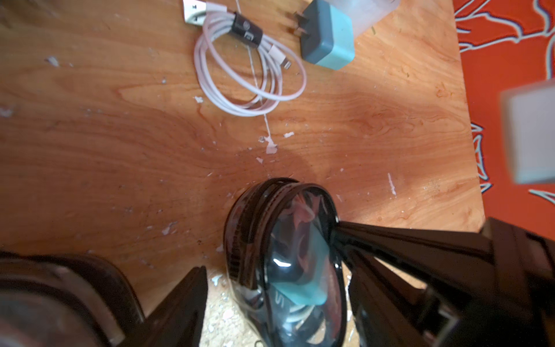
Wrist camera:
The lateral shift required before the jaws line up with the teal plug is 3.8 centimetres right.
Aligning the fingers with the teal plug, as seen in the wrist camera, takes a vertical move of 10.6 centimetres up.
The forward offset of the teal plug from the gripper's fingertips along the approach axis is 12.5 centimetres.
